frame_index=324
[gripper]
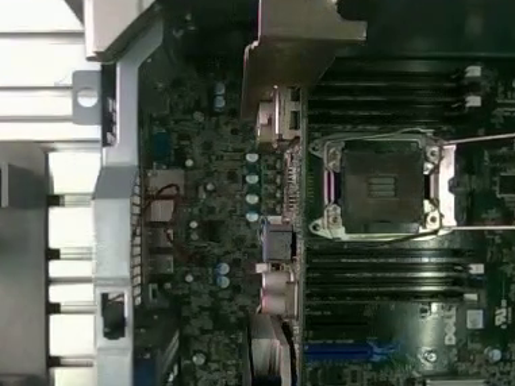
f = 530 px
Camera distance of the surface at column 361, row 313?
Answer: 37.1 centimetres
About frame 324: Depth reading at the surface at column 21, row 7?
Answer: 40.0 centimetres
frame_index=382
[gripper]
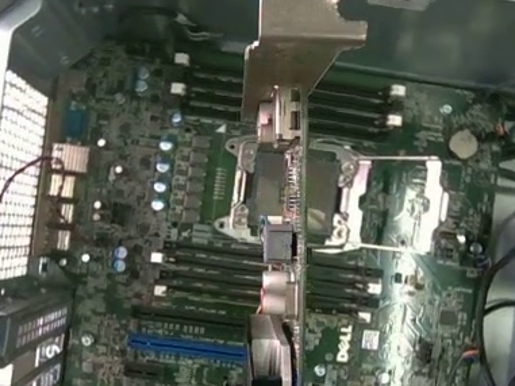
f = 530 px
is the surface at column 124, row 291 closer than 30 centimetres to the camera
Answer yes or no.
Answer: no
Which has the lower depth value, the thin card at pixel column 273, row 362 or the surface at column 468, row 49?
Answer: the thin card at pixel column 273, row 362
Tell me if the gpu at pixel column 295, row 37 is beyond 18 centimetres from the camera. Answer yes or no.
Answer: no
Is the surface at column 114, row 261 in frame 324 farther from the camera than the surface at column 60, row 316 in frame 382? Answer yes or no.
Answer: no
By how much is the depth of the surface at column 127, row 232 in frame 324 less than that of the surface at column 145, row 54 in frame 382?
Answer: 15.7 centimetres
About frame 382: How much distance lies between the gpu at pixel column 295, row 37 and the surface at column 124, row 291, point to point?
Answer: 28.4 centimetres
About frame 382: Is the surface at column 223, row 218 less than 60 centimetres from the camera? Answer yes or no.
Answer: yes
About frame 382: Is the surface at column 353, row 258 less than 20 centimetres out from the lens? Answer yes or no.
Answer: no
